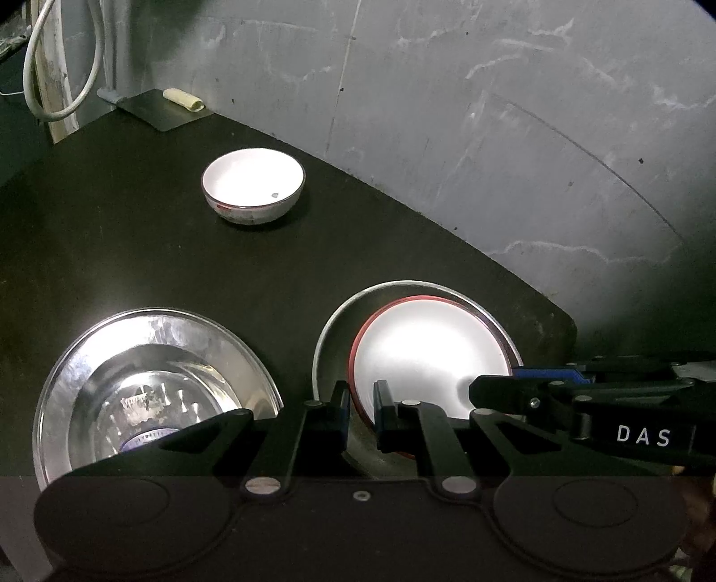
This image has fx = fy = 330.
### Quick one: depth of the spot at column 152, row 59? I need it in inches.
Estimated at 13.4 inches.

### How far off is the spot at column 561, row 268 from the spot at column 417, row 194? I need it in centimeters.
Roughly 16.1 centimeters.

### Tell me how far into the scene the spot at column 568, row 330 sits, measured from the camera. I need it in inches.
The spot at column 568, row 330 sits about 10.8 inches away.

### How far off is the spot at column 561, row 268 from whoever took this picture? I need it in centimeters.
Roughly 28.1 centimeters.

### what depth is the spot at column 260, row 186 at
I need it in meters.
I'd estimate 0.280 meters.

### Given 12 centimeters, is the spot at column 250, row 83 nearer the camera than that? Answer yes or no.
No.

